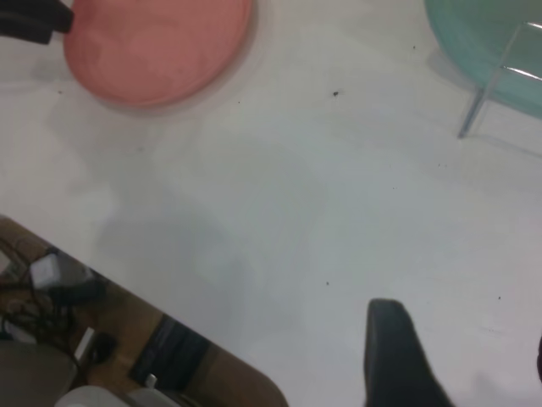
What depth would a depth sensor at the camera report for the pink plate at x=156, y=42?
54.2 centimetres.
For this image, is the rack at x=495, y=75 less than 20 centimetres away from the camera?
No.
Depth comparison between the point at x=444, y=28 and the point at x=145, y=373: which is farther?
The point at x=145, y=373.
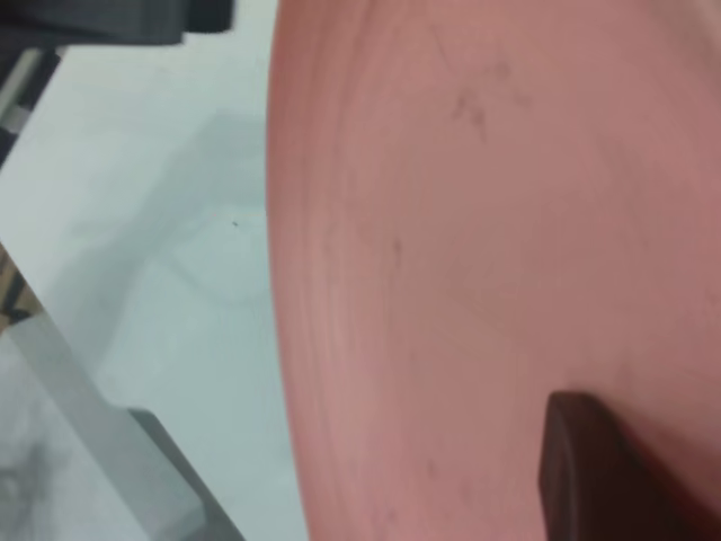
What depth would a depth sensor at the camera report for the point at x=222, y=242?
48.7 centimetres.
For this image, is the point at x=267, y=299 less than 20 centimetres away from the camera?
No.
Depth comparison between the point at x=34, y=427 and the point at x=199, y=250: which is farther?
The point at x=34, y=427.
